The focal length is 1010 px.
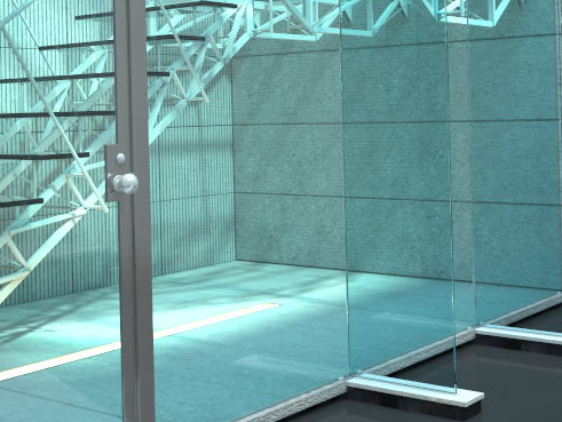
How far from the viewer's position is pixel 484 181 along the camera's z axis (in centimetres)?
411

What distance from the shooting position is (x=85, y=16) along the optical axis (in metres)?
2.41

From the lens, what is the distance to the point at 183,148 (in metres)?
2.72

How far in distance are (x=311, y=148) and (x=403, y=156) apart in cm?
29

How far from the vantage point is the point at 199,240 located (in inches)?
110

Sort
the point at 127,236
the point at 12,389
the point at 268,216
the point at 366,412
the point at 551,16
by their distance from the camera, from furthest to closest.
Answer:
the point at 551,16 → the point at 366,412 → the point at 268,216 → the point at 127,236 → the point at 12,389

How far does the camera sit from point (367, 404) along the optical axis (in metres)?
3.34

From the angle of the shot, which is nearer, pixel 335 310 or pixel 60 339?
pixel 60 339

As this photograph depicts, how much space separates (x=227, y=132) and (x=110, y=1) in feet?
1.85

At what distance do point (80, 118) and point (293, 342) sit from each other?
1110 millimetres

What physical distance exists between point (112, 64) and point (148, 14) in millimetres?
187

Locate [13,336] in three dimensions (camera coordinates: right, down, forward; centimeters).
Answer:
(-60, 28, 229)

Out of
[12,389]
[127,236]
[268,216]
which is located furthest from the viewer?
[268,216]

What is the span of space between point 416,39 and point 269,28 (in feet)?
1.58

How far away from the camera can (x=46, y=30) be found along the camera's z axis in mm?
2317

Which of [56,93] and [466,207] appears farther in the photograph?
[466,207]

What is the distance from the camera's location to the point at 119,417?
8.46ft

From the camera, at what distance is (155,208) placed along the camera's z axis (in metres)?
2.64

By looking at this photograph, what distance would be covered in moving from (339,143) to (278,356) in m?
0.72

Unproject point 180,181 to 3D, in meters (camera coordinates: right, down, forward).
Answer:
(-0.27, -0.08, 2.72)

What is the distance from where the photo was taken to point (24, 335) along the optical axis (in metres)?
2.31

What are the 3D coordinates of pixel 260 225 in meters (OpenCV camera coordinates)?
(-0.06, 0.04, 3.02)

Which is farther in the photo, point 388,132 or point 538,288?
point 538,288
